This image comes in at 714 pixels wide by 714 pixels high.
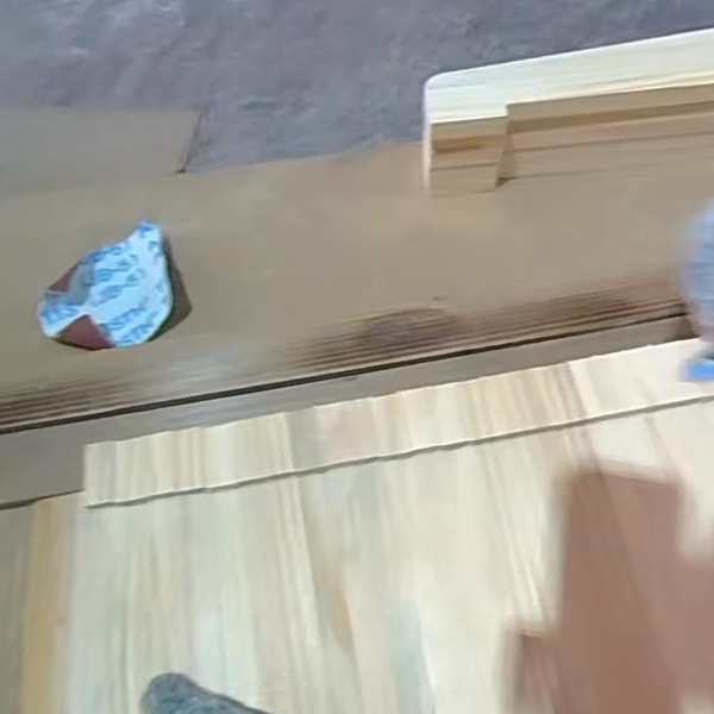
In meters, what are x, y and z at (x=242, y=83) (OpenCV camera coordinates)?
(-0.301, -0.716, 1.768)

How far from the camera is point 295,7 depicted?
2.04 metres

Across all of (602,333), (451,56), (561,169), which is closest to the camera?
(602,333)

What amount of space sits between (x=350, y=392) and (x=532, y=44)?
5.775 ft

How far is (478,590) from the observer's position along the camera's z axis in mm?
324

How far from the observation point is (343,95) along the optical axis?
1724 mm

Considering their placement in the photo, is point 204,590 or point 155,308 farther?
point 155,308

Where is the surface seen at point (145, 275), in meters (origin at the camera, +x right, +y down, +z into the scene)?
(-0.157, -0.060, 0.500)

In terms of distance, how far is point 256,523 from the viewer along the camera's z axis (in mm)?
342

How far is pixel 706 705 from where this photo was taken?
296mm

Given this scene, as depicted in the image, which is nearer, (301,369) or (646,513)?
(646,513)

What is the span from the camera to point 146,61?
6.057 feet

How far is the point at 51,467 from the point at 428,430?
24.5 centimetres

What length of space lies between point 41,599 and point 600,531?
1.030ft

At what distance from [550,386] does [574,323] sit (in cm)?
11.1

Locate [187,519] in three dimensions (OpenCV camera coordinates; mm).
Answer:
(-87, 83, 344)

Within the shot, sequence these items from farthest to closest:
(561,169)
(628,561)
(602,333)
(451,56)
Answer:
(451,56), (561,169), (602,333), (628,561)

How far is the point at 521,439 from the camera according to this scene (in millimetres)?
349

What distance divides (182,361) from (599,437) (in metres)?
0.27

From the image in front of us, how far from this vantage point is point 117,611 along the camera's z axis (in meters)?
0.33

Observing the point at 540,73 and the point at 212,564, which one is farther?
the point at 540,73

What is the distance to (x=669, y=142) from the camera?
51.3 cm

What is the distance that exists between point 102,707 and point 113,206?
374mm
